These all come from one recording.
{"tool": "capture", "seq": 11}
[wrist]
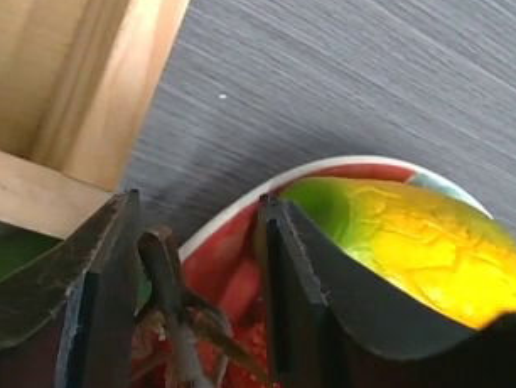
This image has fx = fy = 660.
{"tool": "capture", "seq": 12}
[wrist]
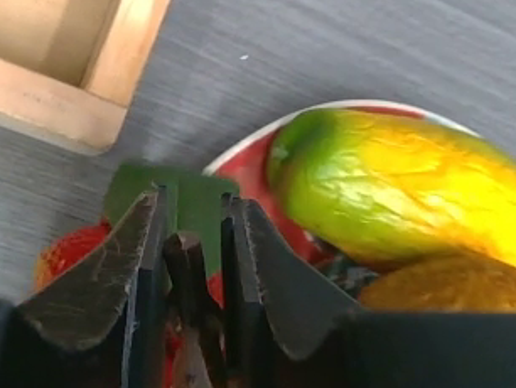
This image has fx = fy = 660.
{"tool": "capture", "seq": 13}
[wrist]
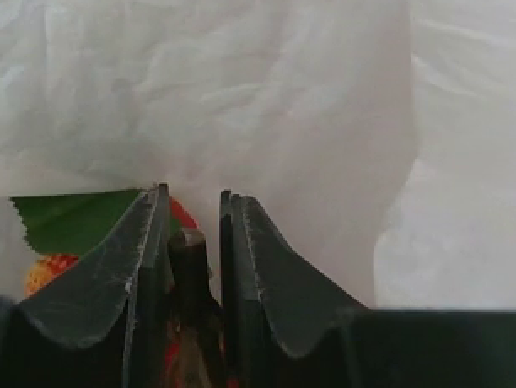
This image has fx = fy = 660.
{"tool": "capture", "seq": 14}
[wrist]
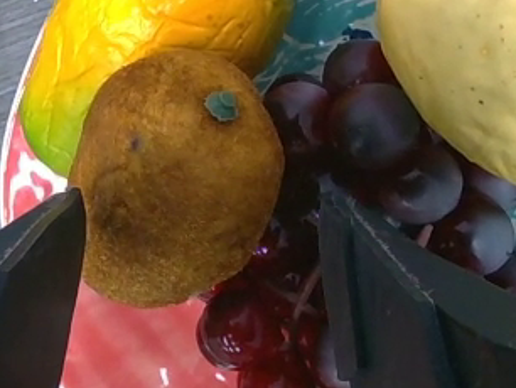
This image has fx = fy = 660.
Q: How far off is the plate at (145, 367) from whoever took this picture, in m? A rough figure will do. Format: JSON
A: {"answer_m": 0.24}
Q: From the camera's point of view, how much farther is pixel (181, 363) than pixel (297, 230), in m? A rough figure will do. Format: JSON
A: {"answer_m": 0.06}
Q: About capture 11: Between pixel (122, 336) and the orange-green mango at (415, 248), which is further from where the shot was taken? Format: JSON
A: {"answer": "orange-green mango at (415, 248)"}
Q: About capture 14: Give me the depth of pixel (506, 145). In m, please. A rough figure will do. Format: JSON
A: {"answer_m": 0.13}
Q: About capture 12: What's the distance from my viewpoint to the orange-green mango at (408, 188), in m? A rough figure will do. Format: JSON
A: {"answer_m": 0.23}
